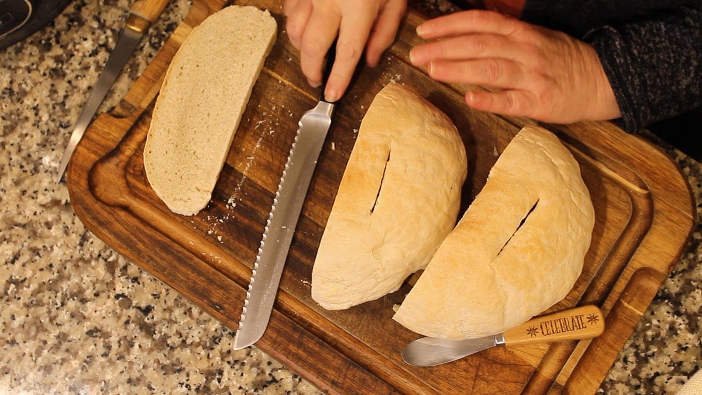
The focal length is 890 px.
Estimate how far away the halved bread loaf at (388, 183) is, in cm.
66.6
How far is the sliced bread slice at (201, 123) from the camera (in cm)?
72.4
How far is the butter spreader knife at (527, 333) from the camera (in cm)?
69.2
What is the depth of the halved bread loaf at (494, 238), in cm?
65.9
